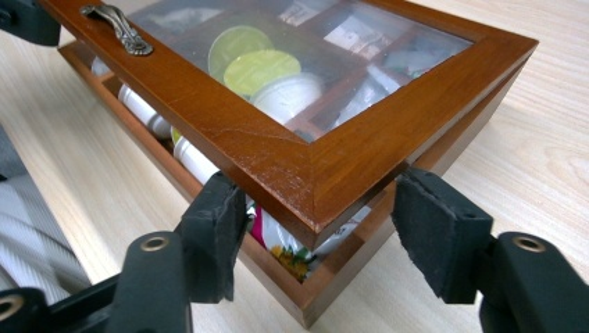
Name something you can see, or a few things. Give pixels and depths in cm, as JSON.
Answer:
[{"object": "metal handle", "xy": [117, 27], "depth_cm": 14.4}]

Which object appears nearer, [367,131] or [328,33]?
[367,131]

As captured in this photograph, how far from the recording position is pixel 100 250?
0.18 meters

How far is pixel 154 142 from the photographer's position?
0.16 m

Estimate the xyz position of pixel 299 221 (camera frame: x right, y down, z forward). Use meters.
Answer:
(0.001, 0.013, 0.071)

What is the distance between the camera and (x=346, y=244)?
12.2 cm

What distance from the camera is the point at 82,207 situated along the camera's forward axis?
0.20 meters

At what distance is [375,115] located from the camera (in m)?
0.10

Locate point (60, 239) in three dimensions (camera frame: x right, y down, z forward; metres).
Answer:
(-0.189, 0.059, 0.243)

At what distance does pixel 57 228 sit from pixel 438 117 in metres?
0.29

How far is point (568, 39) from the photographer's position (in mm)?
270

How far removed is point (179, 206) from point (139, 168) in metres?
0.05

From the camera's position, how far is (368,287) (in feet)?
0.51

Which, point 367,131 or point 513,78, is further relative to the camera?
point 513,78

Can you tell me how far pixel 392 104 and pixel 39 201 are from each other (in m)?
0.31

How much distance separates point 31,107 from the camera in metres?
0.26

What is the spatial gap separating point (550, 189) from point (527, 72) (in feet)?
0.39

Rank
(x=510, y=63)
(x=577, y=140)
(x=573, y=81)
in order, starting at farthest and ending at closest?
(x=573, y=81) → (x=577, y=140) → (x=510, y=63)
